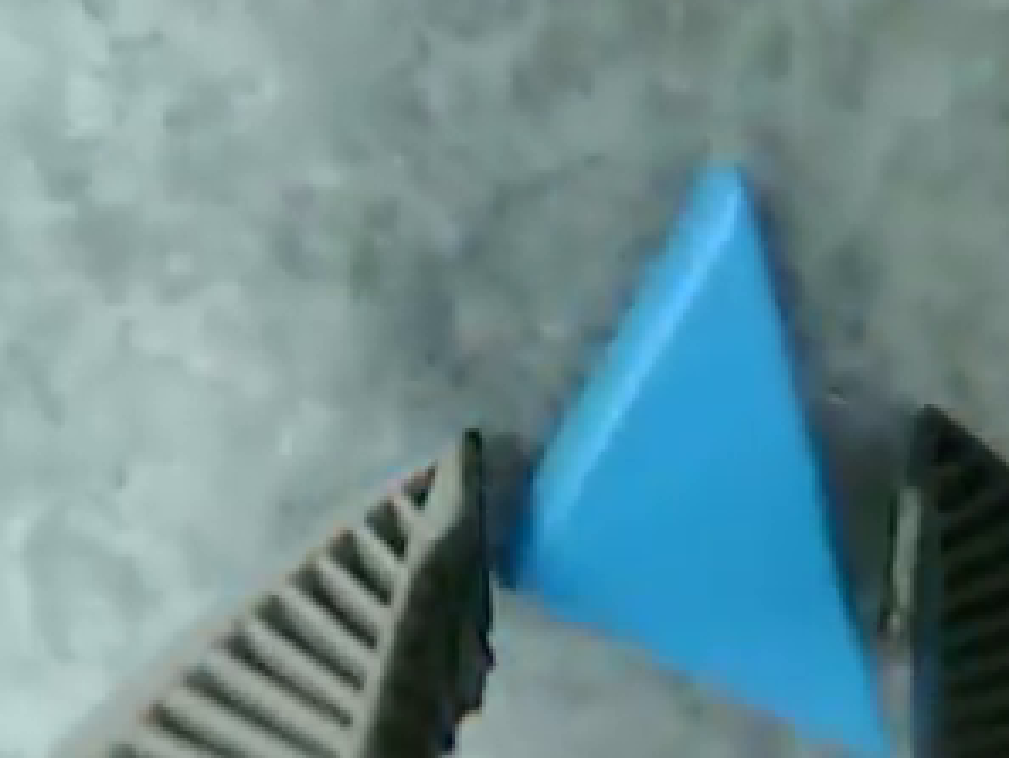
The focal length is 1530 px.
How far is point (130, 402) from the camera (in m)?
0.115
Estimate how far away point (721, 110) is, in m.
0.112
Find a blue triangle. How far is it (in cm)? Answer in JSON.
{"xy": [701, 480], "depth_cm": 11.2}
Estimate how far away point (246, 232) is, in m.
0.112
